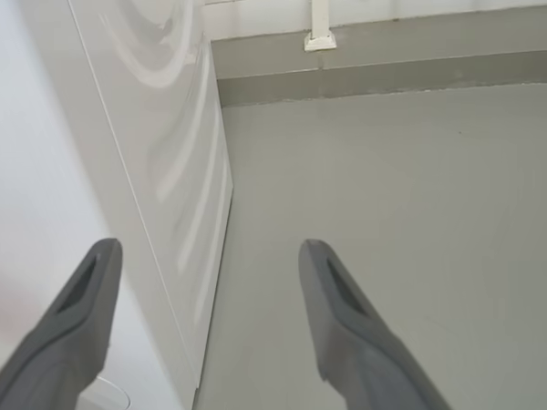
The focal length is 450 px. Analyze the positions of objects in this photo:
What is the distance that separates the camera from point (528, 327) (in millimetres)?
561

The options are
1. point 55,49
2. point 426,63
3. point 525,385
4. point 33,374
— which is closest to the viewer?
point 33,374

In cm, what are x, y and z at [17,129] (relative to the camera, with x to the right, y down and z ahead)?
(-14.2, -4.2, 22.8)

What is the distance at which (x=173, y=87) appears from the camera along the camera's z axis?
1.404 feet

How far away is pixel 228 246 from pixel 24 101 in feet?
1.598

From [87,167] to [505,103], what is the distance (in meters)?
0.886

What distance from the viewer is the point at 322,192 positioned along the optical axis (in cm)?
77.2

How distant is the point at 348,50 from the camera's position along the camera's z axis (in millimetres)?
1032

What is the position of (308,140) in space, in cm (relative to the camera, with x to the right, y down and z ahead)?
(6.6, -12.6, 89.3)

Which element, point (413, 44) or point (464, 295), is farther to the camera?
point (413, 44)

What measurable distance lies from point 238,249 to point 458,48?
660 millimetres

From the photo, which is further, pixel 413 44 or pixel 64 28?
pixel 413 44

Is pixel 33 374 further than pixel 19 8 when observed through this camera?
No

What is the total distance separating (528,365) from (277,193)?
0.406 metres

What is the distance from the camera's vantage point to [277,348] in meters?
0.556

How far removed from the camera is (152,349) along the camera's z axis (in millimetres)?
373

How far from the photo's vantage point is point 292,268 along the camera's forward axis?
0.651m

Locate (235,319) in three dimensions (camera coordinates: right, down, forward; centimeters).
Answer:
(-5.0, 14.8, 59.0)

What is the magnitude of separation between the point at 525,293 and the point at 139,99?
51.3 cm

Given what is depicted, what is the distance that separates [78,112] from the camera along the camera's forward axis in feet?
0.798

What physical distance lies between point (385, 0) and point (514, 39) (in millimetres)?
294

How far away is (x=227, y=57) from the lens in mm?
1061

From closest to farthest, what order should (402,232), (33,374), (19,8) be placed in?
(33,374) → (19,8) → (402,232)
